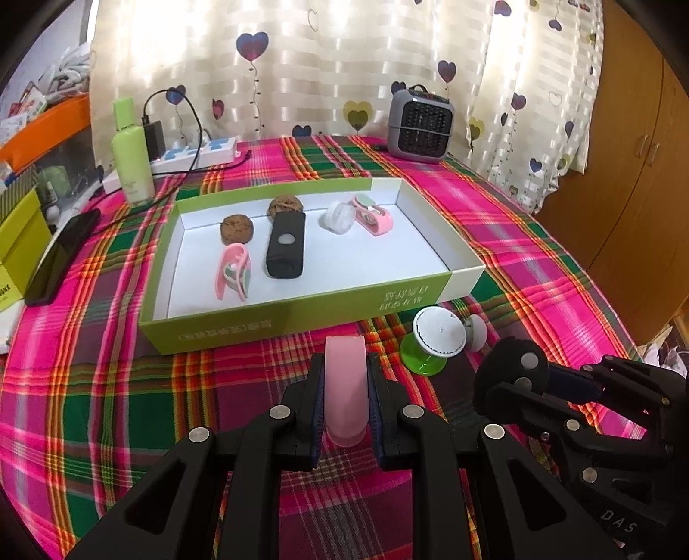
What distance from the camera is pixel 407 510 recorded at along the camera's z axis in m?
0.101

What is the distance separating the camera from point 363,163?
38.6 cm

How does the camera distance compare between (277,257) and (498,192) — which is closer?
(277,257)

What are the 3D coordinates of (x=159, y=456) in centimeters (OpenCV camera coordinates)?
(-10.5, 9.3, 10.2)

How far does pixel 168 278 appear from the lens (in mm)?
174

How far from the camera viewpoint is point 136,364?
0.444 feet

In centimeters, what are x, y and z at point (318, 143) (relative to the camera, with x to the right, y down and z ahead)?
(-4.9, -28.2, 44.2)

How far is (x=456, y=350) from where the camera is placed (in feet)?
0.446

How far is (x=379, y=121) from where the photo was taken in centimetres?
50.9

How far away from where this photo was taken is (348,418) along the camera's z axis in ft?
0.325

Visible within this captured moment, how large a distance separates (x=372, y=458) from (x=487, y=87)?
2.609 ft

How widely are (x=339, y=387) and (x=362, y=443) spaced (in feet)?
0.161

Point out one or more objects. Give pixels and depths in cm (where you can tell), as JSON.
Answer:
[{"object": "black case", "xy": [285, 246], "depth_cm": 19.1}, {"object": "green-and-white box", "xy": [302, 317], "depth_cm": 15.6}, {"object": "small white ball", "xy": [476, 331], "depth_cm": 15.8}, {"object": "clear round lid", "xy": [338, 216]}, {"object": "pink clip", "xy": [346, 388], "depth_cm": 10.4}, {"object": "grey heater", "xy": [420, 125], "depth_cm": 36.9}]

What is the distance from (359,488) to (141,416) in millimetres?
134

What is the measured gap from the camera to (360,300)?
16.1cm

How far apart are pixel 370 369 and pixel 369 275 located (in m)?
0.117

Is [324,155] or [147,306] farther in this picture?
[324,155]
